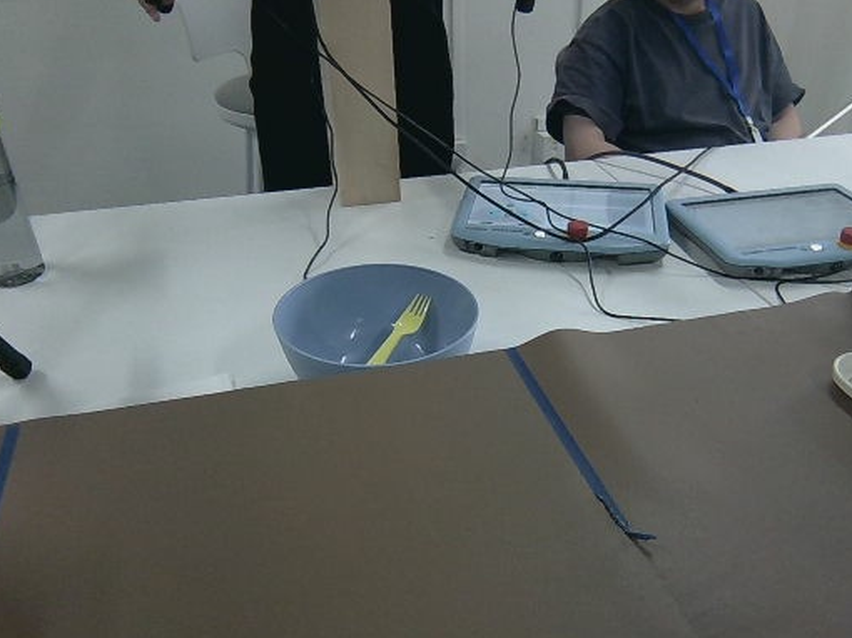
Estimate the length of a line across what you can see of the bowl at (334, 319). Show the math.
True size ≈ 19.4 cm
Edge pixels: (275, 331), (475, 299)
Size in the image = √((475 − 275)² + (331 − 299)²) = 203 px
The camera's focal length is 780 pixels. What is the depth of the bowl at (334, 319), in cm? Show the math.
Depth = focal length × true size / size in the image = 780 × 19.4 / 203 = 74.5 cm
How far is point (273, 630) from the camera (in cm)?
44.2
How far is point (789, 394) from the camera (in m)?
0.633
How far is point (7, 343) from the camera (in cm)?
78.6
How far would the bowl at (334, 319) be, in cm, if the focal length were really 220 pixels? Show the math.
Depth = focal length × true size / size in the image = 220 × 19.4 / 203 = 21.0 cm
